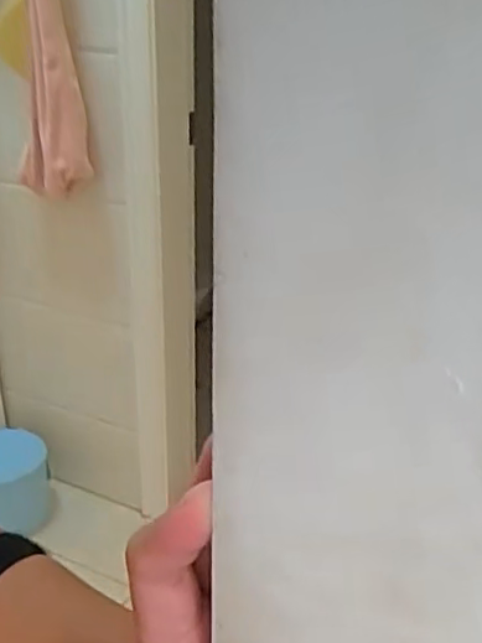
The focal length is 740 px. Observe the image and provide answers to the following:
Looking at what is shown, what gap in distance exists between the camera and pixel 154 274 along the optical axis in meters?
1.69

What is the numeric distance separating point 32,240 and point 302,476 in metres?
1.64

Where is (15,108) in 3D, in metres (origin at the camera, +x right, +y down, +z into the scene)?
(-0.437, -0.406, 1.484)

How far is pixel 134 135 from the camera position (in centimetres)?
151.5

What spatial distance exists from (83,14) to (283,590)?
1.38 meters

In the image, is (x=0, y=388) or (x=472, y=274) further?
(x=0, y=388)

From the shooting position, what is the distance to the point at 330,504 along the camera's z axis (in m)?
0.16

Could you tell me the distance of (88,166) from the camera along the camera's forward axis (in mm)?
1443

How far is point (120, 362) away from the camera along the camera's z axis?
1.81 m

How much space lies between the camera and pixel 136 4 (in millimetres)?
1371

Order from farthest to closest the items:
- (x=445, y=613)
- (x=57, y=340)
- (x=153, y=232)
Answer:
(x=57, y=340), (x=153, y=232), (x=445, y=613)

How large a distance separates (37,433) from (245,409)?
70.73 inches

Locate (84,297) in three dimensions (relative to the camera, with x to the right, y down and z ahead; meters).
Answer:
(-0.369, -0.051, 1.758)

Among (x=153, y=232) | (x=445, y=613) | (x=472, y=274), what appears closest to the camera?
(x=472, y=274)

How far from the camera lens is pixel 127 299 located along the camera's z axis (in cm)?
173.0

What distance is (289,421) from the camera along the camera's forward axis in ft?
0.53

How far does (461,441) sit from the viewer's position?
0.471ft

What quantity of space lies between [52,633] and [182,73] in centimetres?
126.2

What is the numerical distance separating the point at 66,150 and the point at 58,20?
21.9cm

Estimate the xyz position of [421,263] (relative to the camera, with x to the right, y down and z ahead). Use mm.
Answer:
(32, -10, 136)

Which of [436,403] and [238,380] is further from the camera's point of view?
[238,380]

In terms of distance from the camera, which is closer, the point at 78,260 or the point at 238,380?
the point at 238,380

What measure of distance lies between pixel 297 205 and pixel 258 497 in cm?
7.1
